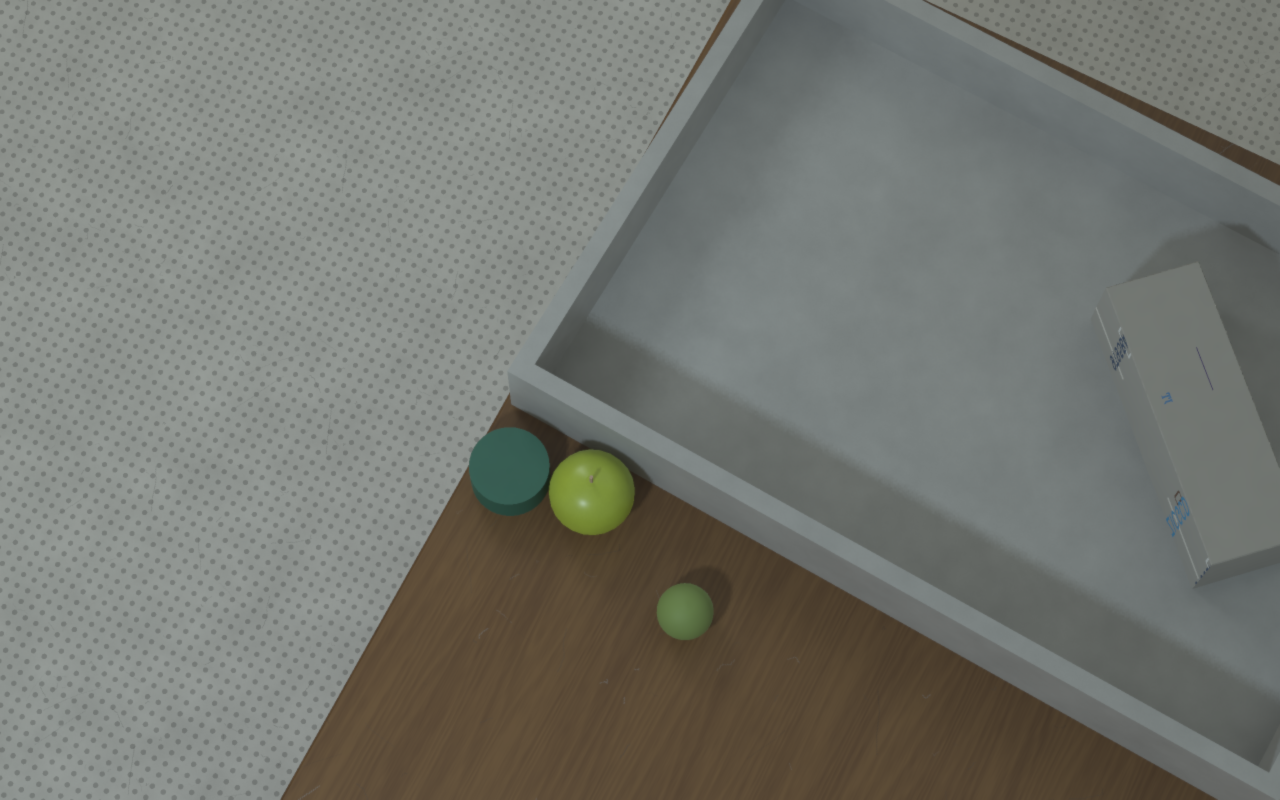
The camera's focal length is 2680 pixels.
the ball at x=685, y=611–the cylinder at x=509, y=471 distance: 0.16 metres
camera proximity pixel x=96, y=463 vs the cylinder at x=509, y=471: The cylinder at x=509, y=471
estimated depth of pixel x=834, y=165: 2.00 metres
the ball at x=685, y=611 camera distance: 1.86 metres
true distance pixel x=493, y=475 to pixel x=834, y=165: 0.35 metres
lens-to-pixel x=897, y=246 distance: 1.99 metres
